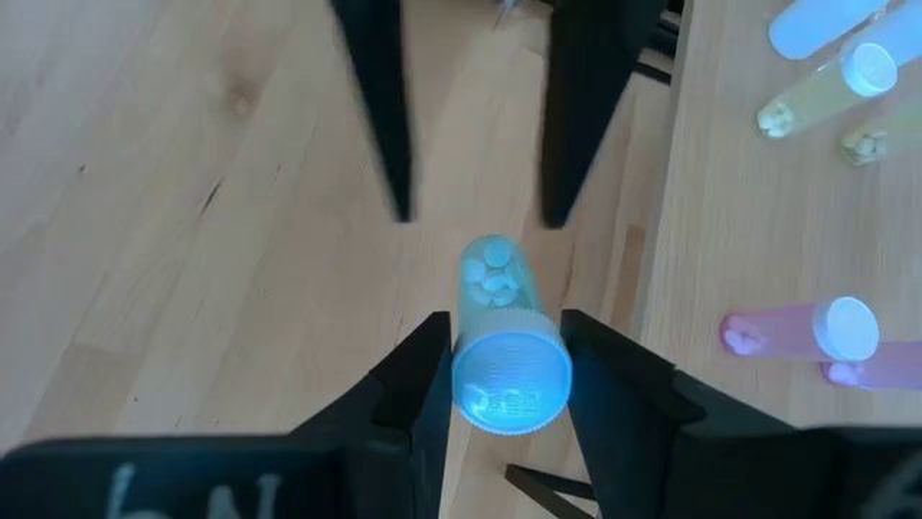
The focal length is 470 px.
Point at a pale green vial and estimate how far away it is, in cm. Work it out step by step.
Pixel: (814, 101)
Opposite edges: (815, 70), (836, 115)
Apparent span = sqrt((836 - 815)**2 + (115 - 70)**2) = 50 px
Real span ~ 2.7 cm
Distance from the camera = focal length * real span / apparent span = 470 * 2.7 / 50 = 25.4 cm
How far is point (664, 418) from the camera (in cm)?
6.1
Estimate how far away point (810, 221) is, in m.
0.280
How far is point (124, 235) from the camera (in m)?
0.333
